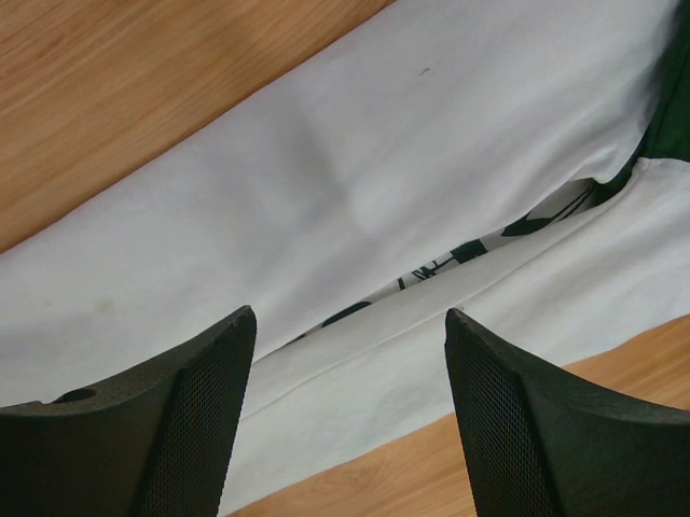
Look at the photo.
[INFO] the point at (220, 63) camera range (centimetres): 16.7
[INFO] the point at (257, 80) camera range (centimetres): 17.1
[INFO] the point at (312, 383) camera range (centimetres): 23.6
